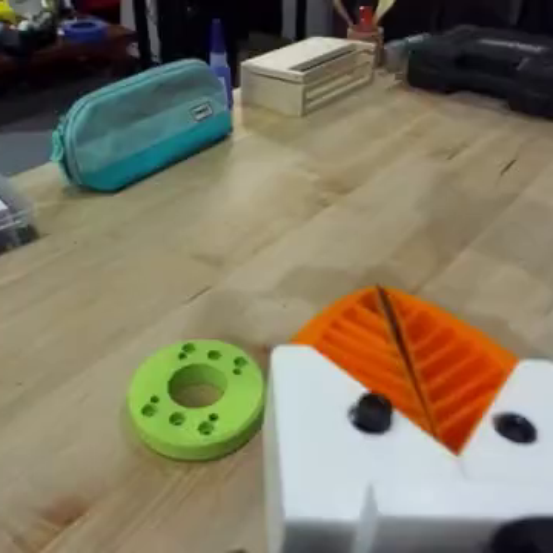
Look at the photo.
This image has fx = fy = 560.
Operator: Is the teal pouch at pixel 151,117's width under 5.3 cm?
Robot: Nope.
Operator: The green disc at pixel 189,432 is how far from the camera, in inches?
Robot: 13.1
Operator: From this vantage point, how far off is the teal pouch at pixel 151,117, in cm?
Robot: 63.5
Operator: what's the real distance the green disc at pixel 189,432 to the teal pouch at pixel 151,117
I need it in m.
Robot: 0.416
